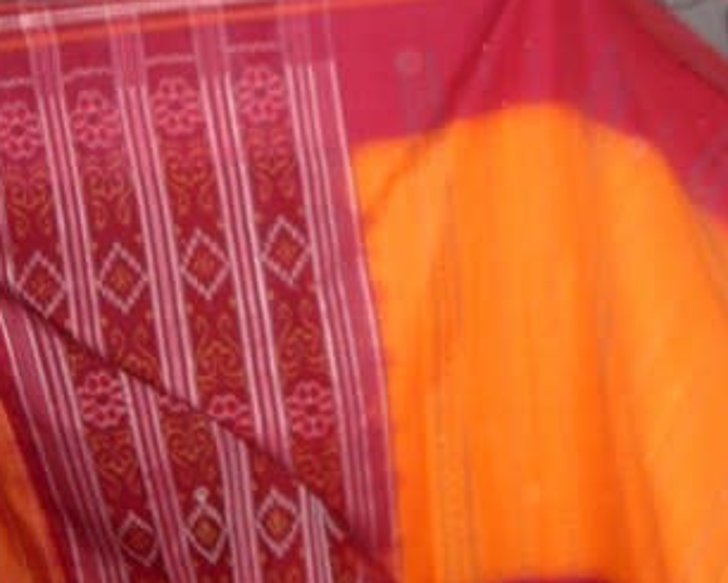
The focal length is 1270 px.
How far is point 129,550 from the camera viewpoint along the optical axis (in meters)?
1.97

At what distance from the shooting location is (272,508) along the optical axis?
1.94 meters

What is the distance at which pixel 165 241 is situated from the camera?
1.86 m

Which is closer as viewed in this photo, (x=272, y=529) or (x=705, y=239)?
(x=705, y=239)

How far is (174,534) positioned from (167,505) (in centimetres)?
5

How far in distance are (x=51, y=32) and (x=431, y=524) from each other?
92 centimetres

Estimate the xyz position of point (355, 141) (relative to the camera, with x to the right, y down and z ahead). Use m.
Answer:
(-0.01, -0.22, 1.84)

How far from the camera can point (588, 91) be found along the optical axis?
1.72 metres

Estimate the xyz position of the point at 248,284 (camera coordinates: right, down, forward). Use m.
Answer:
(-0.17, -0.01, 1.87)

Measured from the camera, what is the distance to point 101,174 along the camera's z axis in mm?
1842

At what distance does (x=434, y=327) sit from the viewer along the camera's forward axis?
187 cm

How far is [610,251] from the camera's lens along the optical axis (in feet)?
5.50

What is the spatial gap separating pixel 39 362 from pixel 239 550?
1.36 ft

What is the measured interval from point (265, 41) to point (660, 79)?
22.6 inches

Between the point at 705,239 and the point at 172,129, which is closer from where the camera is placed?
the point at 705,239

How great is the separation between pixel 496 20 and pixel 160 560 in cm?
96

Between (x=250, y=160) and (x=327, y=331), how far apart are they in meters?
0.27

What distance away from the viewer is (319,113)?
1843mm

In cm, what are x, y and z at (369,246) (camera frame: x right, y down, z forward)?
(1, -7, 185)

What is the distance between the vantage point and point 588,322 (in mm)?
1798
